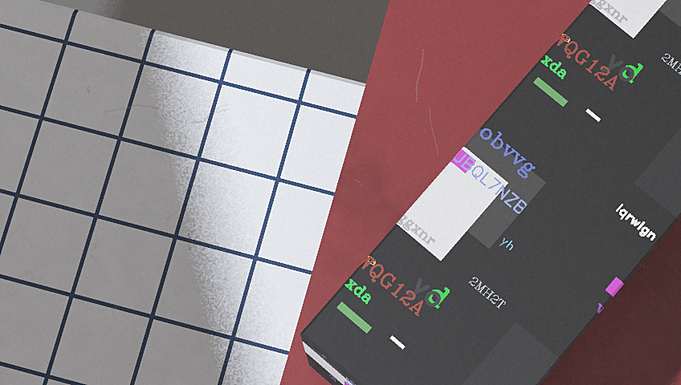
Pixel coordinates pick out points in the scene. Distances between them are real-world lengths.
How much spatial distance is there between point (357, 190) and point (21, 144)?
0.126 m

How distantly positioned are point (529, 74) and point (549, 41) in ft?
0.355

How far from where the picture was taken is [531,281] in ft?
1.565

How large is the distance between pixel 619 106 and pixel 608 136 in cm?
1.0

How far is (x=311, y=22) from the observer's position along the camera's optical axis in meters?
1.504

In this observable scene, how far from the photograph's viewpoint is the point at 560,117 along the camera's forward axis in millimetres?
487

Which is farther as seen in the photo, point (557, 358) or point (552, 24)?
point (552, 24)

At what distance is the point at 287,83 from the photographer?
0.594m

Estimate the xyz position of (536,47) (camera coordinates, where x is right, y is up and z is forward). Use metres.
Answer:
(0.073, 0.054, 0.594)

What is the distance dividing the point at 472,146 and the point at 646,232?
5.9 centimetres

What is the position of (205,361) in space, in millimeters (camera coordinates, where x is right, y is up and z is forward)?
(-49, -61, 573)

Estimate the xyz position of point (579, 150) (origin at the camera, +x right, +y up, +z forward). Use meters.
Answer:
(0.073, 0.013, 0.485)

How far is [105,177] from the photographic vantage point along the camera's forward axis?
0.587 m

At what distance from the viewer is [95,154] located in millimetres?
589

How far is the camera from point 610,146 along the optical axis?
48.5 centimetres

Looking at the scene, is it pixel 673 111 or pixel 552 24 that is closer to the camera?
pixel 673 111

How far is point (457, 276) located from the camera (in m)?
0.477

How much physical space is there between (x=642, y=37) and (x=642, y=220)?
5.8 cm

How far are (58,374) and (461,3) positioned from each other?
203mm

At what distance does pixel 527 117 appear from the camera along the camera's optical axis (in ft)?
1.599
